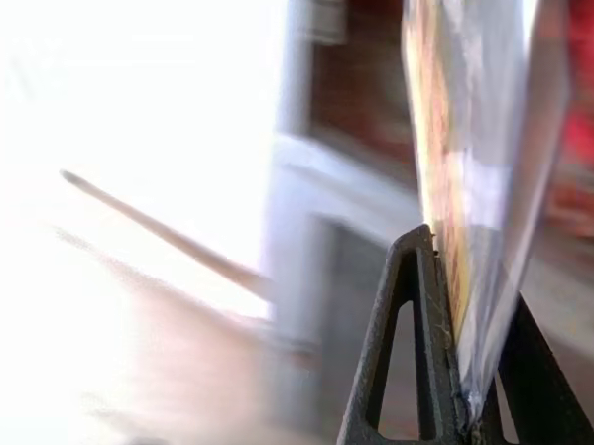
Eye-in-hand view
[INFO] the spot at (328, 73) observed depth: 46.0 cm
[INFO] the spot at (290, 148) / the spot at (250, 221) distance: 63.4 cm
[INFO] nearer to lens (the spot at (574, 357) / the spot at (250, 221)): the spot at (574, 357)
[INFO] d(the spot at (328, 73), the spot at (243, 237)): 76.8 cm
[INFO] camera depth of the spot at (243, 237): 120.9 cm
